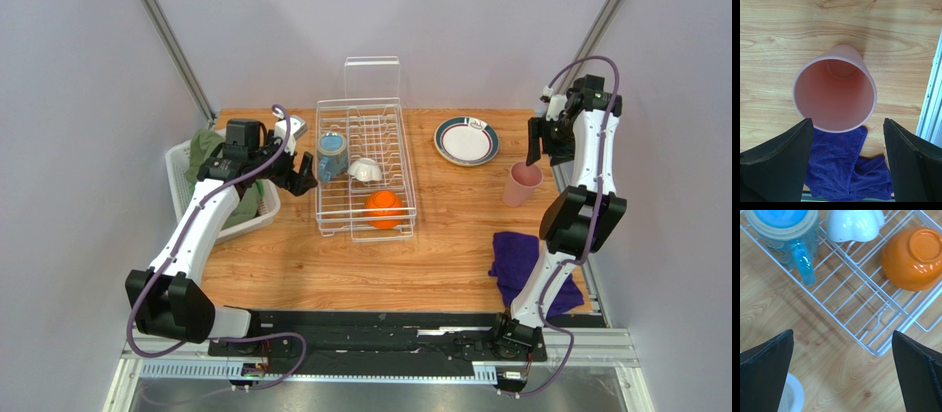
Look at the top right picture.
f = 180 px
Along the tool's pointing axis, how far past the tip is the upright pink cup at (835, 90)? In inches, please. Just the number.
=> 4.0
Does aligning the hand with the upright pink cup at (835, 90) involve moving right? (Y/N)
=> N
